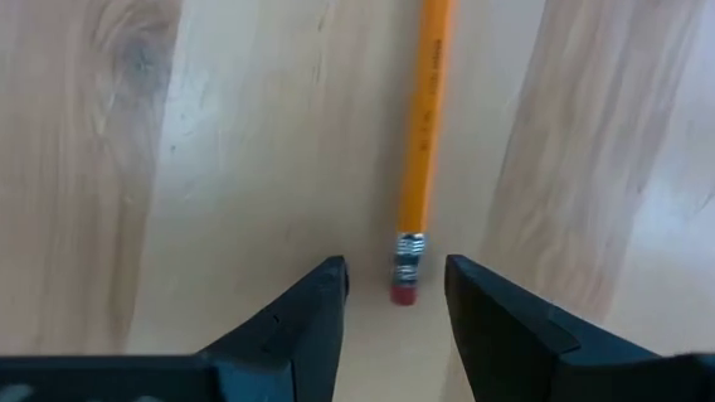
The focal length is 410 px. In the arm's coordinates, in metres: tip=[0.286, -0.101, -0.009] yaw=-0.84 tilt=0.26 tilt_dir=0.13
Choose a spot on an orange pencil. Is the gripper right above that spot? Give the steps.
Orange pencil: pixel (438, 1)
Where the gripper would land: (391, 274)
Offset right in the image ≈ 0.011 m
Offset up in the image ≈ 0.069 m
Image right, in the arm's axes = (cos(yaw), sin(yaw)) = (cos(-0.84), sin(-0.84)) = (0.667, -0.745)
Image up, in the arm's axes = (-sin(yaw), cos(yaw)) = (0.745, 0.667)
Move = offset right × image right + offset up × image up = 0.011 × (0.667, -0.745) + 0.069 × (0.745, 0.667) = (0.059, 0.038) m
Target = tip + move = (0.286, -0.101) + (0.059, 0.038) = (0.345, -0.063) m
Distance to move = √(0.059² + 0.038²) = 0.070 m
Lined up (within 0.02 m)? 0.070 ≥ 0.02, so no
